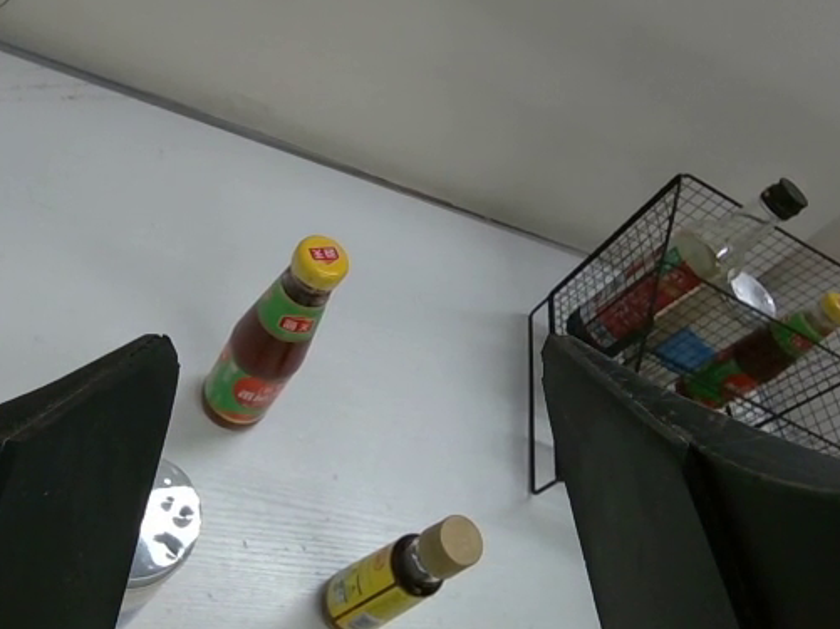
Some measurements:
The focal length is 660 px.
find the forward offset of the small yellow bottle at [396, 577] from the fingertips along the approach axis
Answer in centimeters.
2.0 cm

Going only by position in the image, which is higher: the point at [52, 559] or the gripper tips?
the gripper tips

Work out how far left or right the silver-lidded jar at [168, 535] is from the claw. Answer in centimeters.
left: 8.9 cm

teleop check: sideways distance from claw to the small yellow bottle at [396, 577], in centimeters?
right: 1.4 cm

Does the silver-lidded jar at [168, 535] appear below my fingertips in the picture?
yes

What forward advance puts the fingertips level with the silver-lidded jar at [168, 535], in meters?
0.011 m

